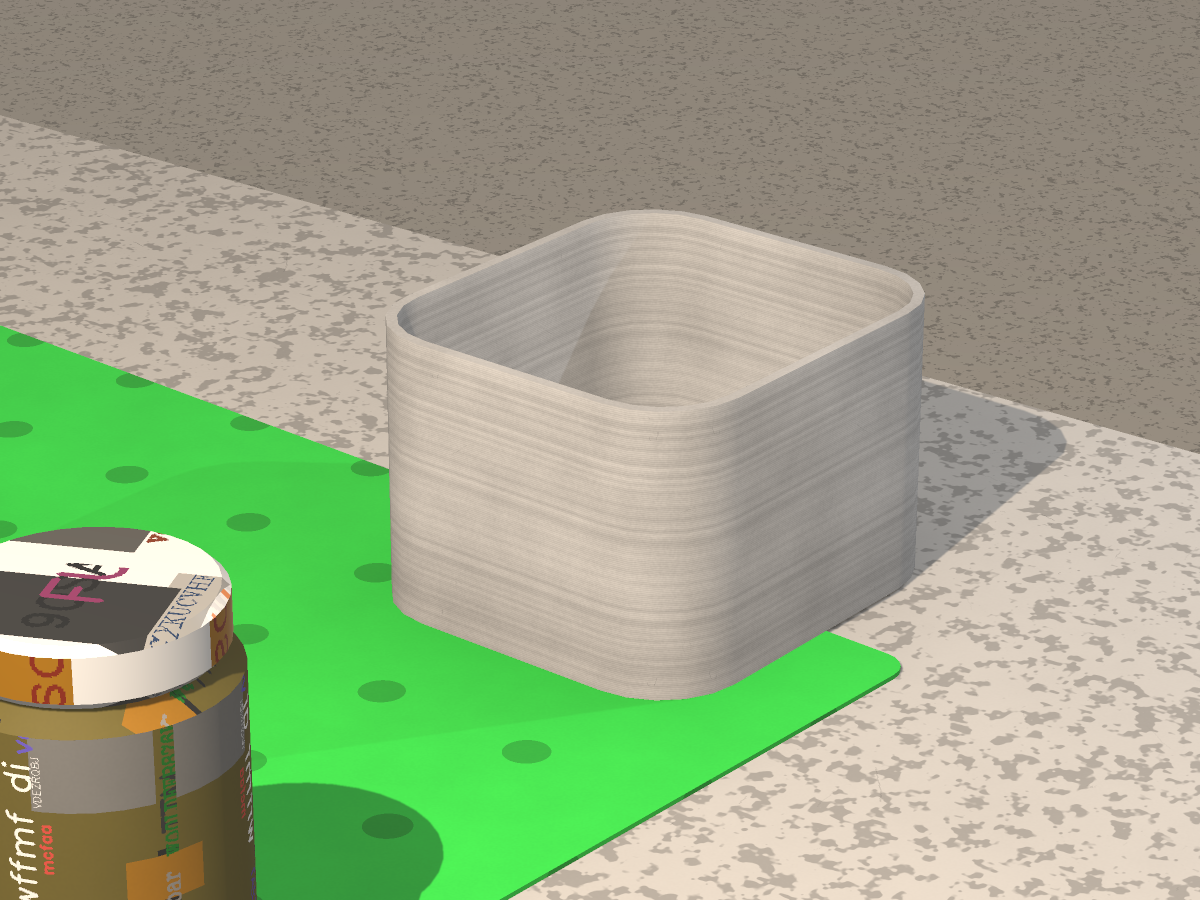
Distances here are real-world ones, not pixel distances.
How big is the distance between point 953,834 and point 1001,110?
2782 mm

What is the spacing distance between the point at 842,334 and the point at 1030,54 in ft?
9.180

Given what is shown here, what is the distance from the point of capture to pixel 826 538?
1.074 metres

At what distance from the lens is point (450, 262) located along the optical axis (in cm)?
135.1

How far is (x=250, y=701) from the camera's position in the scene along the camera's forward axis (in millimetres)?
1047

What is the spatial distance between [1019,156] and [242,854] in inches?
110.01

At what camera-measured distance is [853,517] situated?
108.2 centimetres

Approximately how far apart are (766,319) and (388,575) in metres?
0.134

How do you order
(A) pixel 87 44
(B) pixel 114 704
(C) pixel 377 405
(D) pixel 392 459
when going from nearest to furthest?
1. (B) pixel 114 704
2. (D) pixel 392 459
3. (C) pixel 377 405
4. (A) pixel 87 44

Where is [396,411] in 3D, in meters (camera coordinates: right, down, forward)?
(-0.056, -0.011, 1.073)

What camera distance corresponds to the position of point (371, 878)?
961mm

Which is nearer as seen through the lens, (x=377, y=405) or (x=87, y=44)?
(x=377, y=405)

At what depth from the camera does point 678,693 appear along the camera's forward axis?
1.048 metres

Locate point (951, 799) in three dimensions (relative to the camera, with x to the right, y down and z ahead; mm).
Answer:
(90, 90, 1001)

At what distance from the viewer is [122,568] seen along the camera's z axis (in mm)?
859

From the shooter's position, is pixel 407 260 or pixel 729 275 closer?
pixel 729 275

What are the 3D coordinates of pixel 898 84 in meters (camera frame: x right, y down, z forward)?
(0.290, -0.355, 3.790)

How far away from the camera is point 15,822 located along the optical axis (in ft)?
2.753

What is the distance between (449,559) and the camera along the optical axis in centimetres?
107.5

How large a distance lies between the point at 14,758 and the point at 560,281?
0.345 metres

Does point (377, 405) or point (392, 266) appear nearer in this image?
point (377, 405)

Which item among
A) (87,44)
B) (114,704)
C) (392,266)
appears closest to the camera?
(114,704)

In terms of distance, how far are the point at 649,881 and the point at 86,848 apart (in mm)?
175
